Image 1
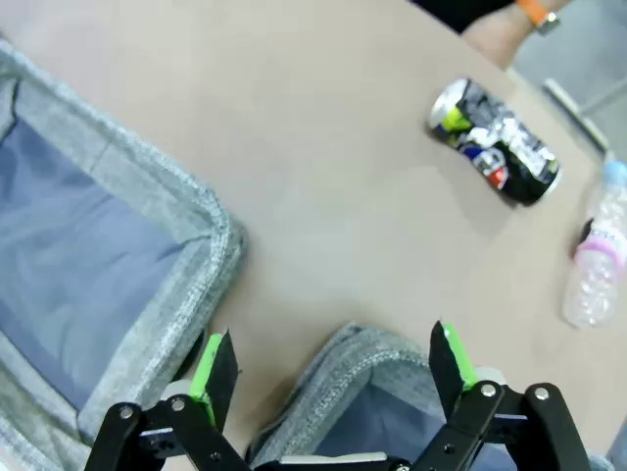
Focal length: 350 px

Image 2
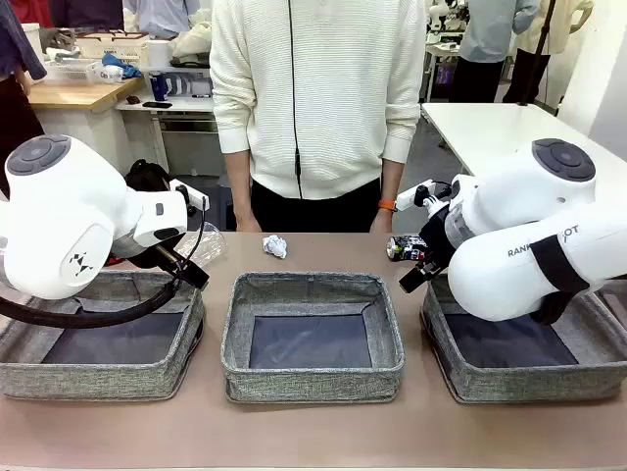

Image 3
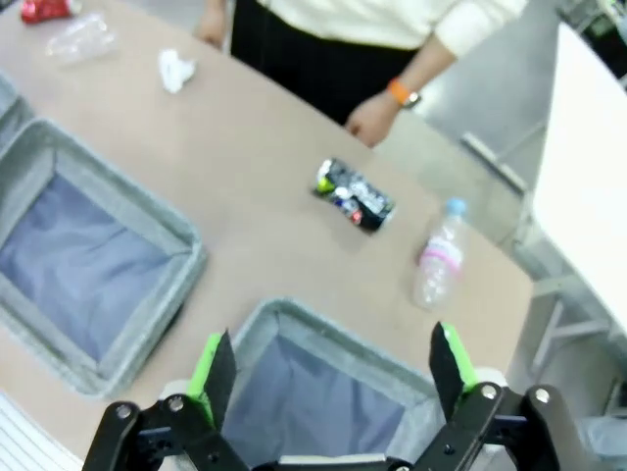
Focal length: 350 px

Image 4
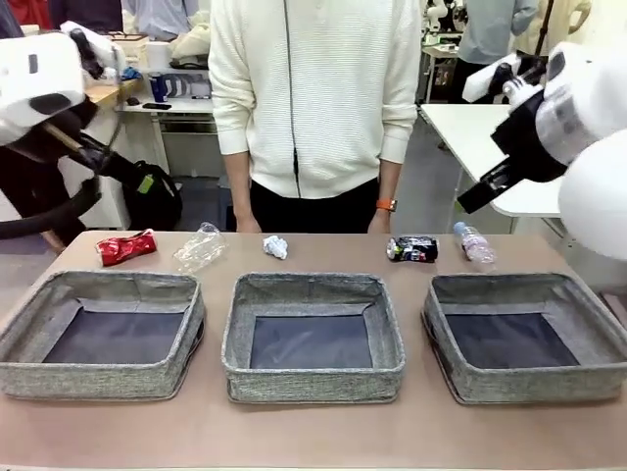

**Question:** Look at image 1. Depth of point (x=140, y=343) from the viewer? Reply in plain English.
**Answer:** Roughly 22.1 cm from the viewpoint.

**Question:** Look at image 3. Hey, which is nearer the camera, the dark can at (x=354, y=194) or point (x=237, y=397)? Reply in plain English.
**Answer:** Pretty sure it's point (x=237, y=397).

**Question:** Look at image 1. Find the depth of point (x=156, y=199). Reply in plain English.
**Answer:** Estimated at 23.2 cm.

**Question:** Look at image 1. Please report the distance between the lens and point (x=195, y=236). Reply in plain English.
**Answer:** Somewhere near 23.0 cm.

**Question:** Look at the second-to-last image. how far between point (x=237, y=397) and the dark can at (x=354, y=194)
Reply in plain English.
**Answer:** approx 29.3 cm

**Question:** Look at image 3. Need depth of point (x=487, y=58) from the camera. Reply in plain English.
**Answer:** Maybe 213.0 cm.

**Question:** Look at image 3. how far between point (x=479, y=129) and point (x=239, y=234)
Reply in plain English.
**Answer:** Somewhere around 189.6 cm.

